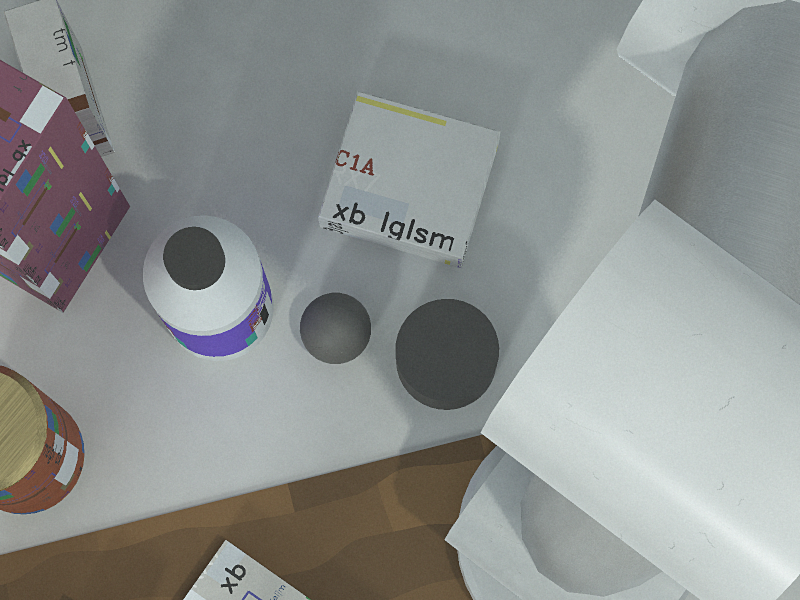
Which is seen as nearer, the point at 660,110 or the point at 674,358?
the point at 674,358

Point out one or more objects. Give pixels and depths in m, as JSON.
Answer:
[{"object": "cylinder", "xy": [446, 354], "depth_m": 1.078}]

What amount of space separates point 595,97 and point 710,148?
435mm

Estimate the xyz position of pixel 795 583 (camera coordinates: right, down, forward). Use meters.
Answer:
(0.218, 0.156, 1.085)

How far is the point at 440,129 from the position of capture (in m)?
1.110

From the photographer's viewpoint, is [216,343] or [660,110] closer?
[216,343]

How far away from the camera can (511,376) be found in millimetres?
1109

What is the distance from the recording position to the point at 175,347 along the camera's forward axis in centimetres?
111.4

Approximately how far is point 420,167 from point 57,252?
0.208m

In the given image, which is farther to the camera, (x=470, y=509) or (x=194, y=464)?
(x=194, y=464)

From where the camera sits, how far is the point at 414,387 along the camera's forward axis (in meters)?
1.074

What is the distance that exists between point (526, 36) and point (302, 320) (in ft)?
0.711

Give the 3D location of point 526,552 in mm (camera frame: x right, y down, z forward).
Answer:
(62, 123, 960)

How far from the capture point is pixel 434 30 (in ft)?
3.771

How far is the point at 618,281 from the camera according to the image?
62.4cm

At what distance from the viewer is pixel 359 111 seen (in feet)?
3.649

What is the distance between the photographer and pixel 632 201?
1.128 m
